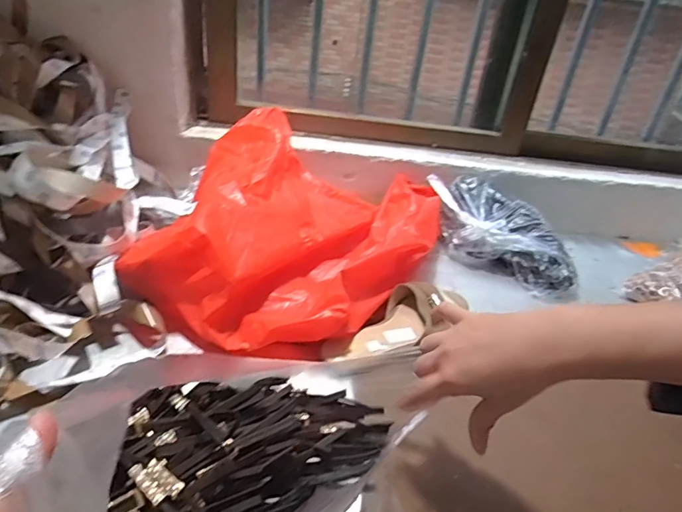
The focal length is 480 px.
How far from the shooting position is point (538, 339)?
0.354 m

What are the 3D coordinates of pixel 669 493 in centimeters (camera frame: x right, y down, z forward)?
(32.9, 23.8, 47.9)

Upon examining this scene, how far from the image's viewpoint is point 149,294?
0.632m

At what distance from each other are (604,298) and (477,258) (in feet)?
0.719

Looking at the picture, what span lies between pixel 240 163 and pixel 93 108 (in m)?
0.260

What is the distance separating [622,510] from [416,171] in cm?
61.2

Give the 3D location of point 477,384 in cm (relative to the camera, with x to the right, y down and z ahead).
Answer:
(10.6, 10.1, 37.2)

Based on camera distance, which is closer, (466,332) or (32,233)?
(466,332)

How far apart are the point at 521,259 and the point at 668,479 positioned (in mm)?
366

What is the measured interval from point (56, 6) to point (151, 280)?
1.653 ft

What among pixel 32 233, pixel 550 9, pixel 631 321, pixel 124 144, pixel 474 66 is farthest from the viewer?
pixel 474 66

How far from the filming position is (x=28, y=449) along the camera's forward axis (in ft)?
0.489

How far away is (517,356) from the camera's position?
14.16 inches

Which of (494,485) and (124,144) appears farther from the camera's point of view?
(124,144)

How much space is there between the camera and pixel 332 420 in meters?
0.485

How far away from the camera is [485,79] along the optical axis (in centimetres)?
91.0

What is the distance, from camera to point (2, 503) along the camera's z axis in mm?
139

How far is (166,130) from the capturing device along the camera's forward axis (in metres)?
0.869

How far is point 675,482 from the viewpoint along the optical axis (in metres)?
0.493

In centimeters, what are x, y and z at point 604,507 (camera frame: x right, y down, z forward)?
(25.2, 24.0, 45.7)

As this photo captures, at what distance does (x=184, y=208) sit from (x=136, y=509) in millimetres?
454

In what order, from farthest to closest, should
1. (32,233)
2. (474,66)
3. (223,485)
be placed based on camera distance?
(474,66) > (32,233) > (223,485)

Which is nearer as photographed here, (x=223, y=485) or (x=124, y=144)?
(x=223, y=485)
